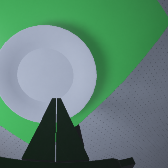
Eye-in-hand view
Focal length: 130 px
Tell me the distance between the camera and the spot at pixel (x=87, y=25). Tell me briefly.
Roughly 255 millimeters from the viewpoint.
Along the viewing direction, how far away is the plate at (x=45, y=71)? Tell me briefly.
Somewhere near 268 millimeters.
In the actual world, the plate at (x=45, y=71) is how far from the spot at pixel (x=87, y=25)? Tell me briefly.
About 132 millimeters, straight-line.
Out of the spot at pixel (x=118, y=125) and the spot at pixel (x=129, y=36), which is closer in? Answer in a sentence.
Pretty sure it's the spot at pixel (x=129, y=36).
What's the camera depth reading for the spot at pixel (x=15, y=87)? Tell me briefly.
Maybe 263 millimeters.
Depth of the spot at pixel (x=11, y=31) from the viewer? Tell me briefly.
About 225 millimeters from the camera.
